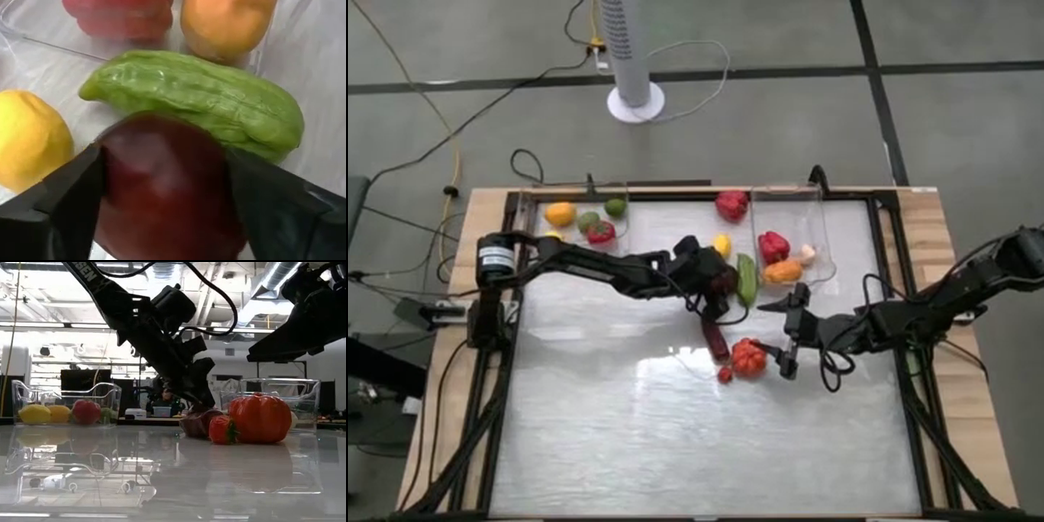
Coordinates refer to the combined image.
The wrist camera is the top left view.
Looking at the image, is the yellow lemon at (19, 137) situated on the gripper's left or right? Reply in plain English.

In this image, the yellow lemon at (19, 137) sits on the gripper's left.

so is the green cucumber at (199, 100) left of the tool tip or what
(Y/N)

N.

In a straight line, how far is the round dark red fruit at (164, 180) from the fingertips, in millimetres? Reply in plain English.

Measured at the fingertips, my distance to the round dark red fruit at (164, 180) is 20mm.

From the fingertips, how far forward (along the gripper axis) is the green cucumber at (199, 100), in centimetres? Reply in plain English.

Ignoring sideways offset, the green cucumber at (199, 100) is ahead of the fingertips along the approach axis by 2cm.

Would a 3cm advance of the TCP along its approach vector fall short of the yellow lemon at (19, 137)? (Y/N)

N.

